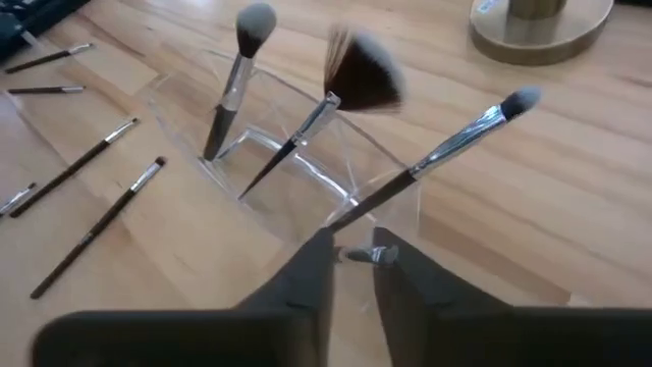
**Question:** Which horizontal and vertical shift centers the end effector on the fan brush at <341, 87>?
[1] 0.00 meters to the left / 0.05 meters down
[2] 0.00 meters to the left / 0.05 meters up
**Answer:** [2] 0.00 meters to the left / 0.05 meters up

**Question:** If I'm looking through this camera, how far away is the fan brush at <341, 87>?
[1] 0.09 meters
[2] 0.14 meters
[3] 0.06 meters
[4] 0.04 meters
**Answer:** [2] 0.14 meters

